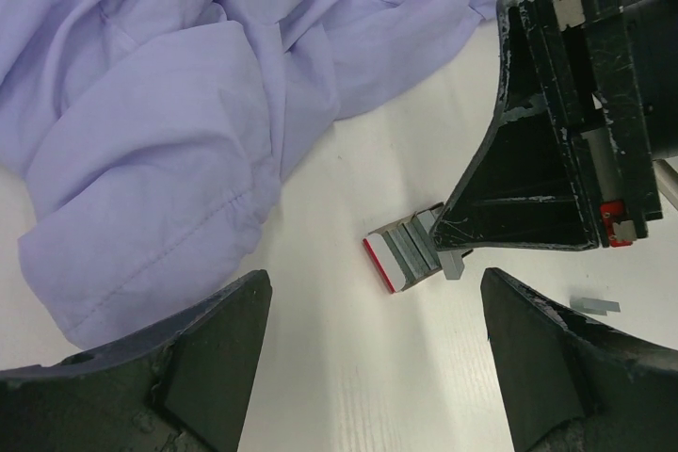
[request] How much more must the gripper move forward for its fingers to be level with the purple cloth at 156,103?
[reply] 5.9 cm.
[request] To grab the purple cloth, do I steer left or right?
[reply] Left.
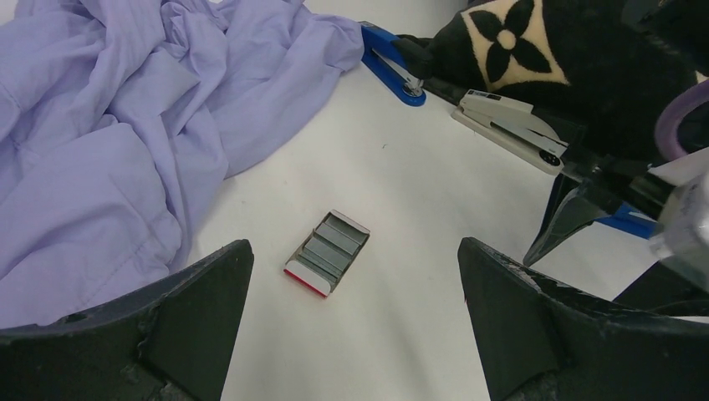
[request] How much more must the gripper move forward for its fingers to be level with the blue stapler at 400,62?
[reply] 34.1 cm.
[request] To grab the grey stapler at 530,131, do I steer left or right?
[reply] Right.
